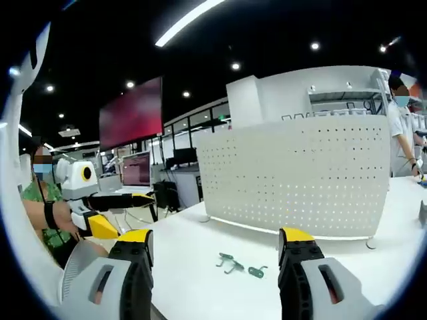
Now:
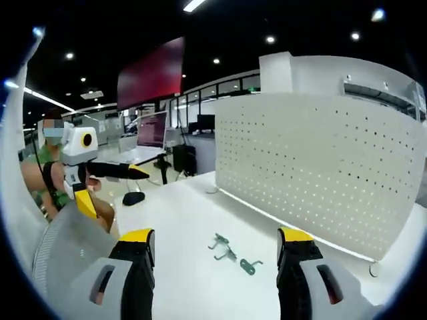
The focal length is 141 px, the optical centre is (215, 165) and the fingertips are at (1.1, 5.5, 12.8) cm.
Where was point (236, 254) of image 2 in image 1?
[242, 265]
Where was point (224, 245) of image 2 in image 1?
[229, 260]
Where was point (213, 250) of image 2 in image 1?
[221, 267]
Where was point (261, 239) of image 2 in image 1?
[261, 249]
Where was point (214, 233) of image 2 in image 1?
[218, 253]
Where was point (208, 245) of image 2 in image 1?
[216, 263]
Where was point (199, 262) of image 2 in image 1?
[211, 279]
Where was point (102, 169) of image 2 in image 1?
[105, 202]
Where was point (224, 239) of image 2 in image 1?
[228, 256]
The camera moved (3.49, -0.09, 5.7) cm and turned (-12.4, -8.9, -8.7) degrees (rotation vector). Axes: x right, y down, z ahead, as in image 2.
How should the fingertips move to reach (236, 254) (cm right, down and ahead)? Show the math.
Same point in image 1: (242, 265)
Lens distortion: too large to triangulate
Estimated depth ≈ 28.3 cm
Right of the camera ≈ 4.8 cm
Down from the camera ≈ 21.0 cm
Offset = (right, down, depth) - fingertips = (4.8, 21.0, 28.3) - (1.1, 5.5, 12.8) = (3.7, 15.5, 15.5) cm
Would closing now pinch that exact spot? no
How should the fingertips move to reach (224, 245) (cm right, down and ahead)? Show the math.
Same point in image 1: (229, 260)
Lens distortion: too large to triangulate
Estimated depth ≈ 31.3 cm
Right of the camera ≈ 2.2 cm
Down from the camera ≈ 20.0 cm
Offset = (right, down, depth) - fingertips = (2.2, 20.0, 31.3) - (1.1, 5.5, 12.8) = (1.1, 14.5, 18.5) cm
Would closing now pinch that exact spot? no
